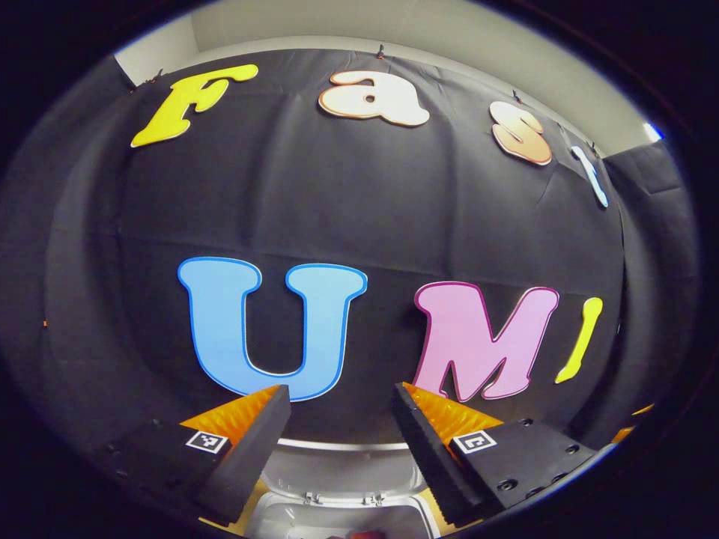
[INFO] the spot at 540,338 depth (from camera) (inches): 16
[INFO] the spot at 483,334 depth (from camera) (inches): 16
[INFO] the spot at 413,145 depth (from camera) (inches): 15
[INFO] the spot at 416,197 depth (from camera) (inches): 15
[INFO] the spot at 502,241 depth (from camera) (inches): 16
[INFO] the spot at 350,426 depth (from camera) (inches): 16
